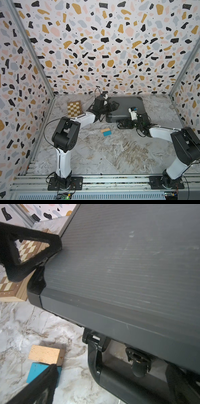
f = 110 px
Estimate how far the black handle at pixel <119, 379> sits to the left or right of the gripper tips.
0.8 centimeters to the right

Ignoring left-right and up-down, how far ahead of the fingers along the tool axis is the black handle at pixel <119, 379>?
2.6 centimeters

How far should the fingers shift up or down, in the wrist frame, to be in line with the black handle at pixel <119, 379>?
5.4 centimeters down

